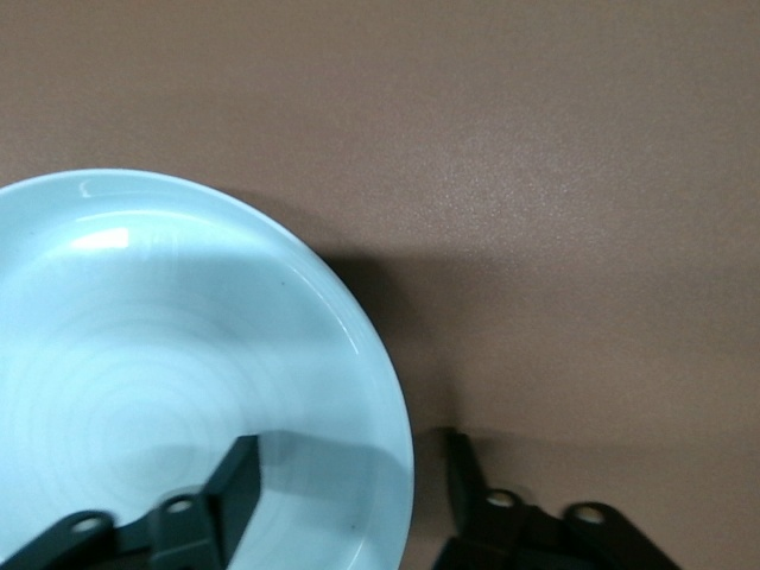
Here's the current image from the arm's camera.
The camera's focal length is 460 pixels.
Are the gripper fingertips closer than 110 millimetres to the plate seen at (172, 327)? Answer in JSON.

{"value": true}

